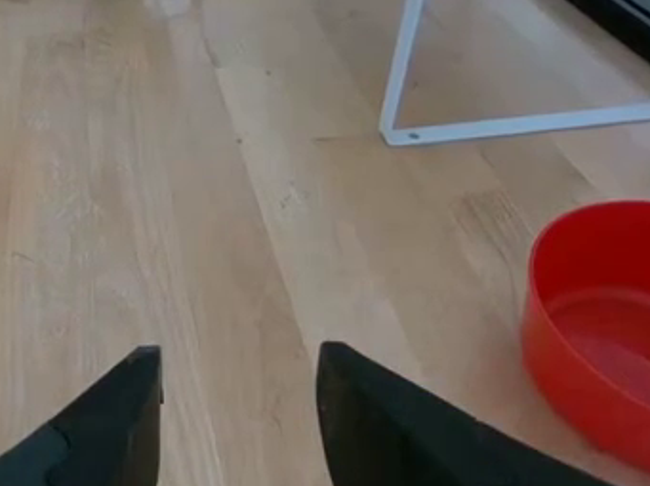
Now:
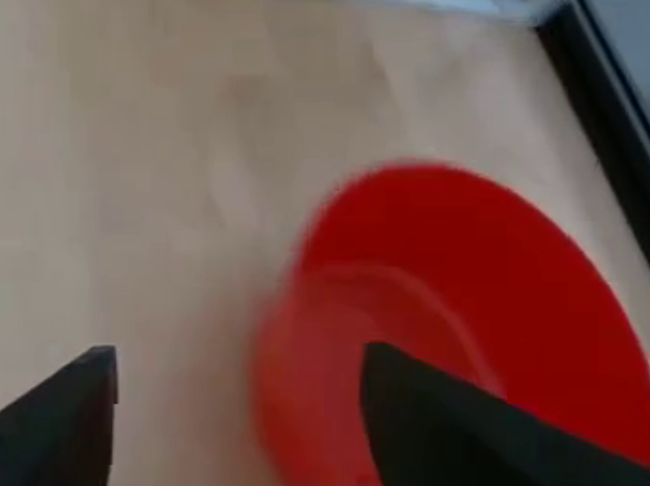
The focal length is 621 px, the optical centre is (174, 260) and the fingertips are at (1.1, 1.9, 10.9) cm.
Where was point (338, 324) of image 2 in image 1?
[585, 332]
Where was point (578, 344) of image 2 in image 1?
out of view
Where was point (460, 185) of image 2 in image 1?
[638, 212]
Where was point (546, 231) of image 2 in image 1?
out of view
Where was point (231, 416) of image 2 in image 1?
[521, 395]
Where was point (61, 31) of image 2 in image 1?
[345, 192]
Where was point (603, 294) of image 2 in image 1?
out of view
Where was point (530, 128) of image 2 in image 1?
out of view
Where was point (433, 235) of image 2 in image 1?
[639, 255]
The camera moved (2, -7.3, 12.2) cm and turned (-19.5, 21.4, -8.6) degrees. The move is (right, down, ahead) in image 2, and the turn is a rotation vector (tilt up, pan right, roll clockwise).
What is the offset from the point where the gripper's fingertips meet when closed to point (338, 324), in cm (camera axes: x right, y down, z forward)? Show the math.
Match in image 1: (585, 332)
Lens distortion: small
Without the rotation = (585, 332) rotated by (19.5, -21.4, 8.6) degrees = (310, 158)
Disparity in y = 158 - 324 = -166 px
Pixels from centre = 158 - 260 = -102 px
Depth = (focal length · move down - pixels from centre · move ahead) / disparity = (621 · (-7.3) - (-102) · 12.2) / (-166) = (-4533.3 - (-1244.4)) / (-166) = -3288.9 / (-166) = 19.8 cm
Right of the camera = (x - centre x) · depth / focal length = (338 - 174) · 19.8 / 621 = 5.2 cm
Down from the camera = (y - centre y) · depth / focal length = (324 - 260) · 19.8 / 621 = 2.0 cm
Offset = (right, down, depth) - fingertips = (5.2, 2.0, 19.8) - (1.1, 1.9, 10.9) = (4.1, 0.1, 8.9) cm
Between the fingers? no
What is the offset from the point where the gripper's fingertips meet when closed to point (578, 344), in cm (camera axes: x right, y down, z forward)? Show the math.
Match in image 1: out of view, so can't triangulate
Estimated depth ≈ 19.2 cm
Right of the camera = (x - centre x) · depth / focal length = (578 - 174) · 19.2 / 621 = 12.5 cm
Down from the camera = (y - centre y) · depth / focal length = (344 - 260) · 19.2 / 621 = 2.6 cm
Offset = (right, down, depth) - fingertips = (12.5, 2.6, 19.2) - (1.1, 1.9, 10.9) = (11.4, 0.7, 8.3) cm
Between the fingers? no
